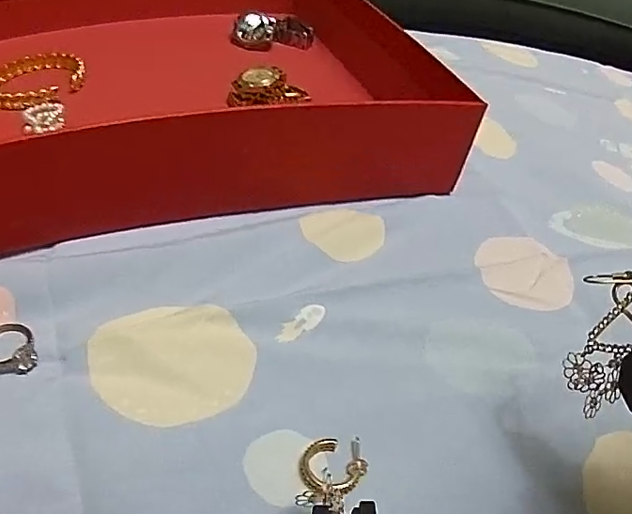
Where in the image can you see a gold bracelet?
(35, 79)

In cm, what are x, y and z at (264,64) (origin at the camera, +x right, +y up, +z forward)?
(-3.2, 12.0, 34.7)

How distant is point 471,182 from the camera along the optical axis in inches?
11.07

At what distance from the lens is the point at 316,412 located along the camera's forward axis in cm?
17.2

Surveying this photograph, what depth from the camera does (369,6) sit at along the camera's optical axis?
0.32m

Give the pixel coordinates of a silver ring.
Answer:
(8, 349)

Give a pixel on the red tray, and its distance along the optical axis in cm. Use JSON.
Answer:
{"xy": [176, 178], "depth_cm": 21.1}

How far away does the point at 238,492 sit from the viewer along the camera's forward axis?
0.15 metres

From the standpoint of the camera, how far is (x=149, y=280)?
202 millimetres

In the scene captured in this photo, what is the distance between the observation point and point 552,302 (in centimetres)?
22.7

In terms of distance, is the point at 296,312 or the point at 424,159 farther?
the point at 424,159

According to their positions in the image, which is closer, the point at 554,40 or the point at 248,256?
the point at 248,256

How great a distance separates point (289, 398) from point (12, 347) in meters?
0.09

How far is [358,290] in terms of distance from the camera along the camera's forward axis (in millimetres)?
213

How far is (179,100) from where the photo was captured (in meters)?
0.30

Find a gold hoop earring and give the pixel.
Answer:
(321, 461)

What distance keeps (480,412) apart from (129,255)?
0.449 ft

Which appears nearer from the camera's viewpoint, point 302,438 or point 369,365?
point 302,438

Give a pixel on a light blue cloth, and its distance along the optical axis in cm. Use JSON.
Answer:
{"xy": [439, 351], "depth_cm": 19.7}

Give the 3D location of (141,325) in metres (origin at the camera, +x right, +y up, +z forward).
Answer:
(-0.058, -0.021, 0.187)

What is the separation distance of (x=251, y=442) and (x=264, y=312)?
50 millimetres

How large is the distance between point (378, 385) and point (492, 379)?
4.2 cm
